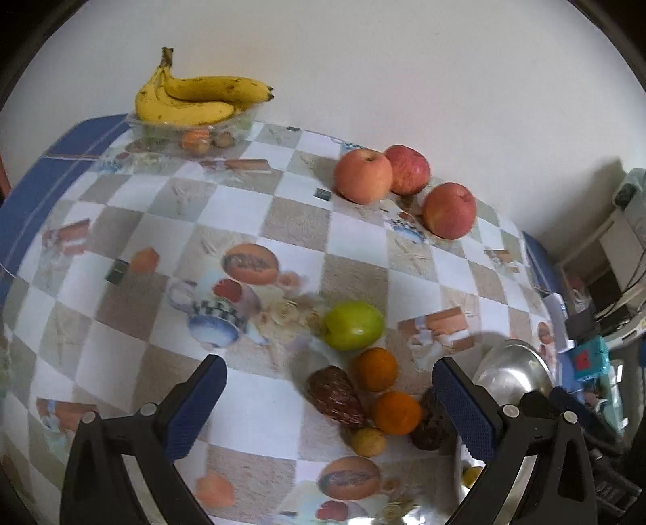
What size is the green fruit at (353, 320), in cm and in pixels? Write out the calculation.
True size ≈ 3.8 cm
Opposite edges: (353, 301), (353, 350)
Size in the image = 350 - 301 = 49 px
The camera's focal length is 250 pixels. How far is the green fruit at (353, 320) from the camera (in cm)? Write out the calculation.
Depth = focal length × true size / size in the image = 250 × 3.8 / 49 = 19.4 cm
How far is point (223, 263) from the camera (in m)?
0.208
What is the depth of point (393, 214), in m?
0.311
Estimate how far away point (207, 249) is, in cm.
20.9
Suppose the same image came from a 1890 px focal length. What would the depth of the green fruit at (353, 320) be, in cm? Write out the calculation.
Depth = focal length × true size / size in the image = 1890 × 3.8 / 49 = 146.6 cm
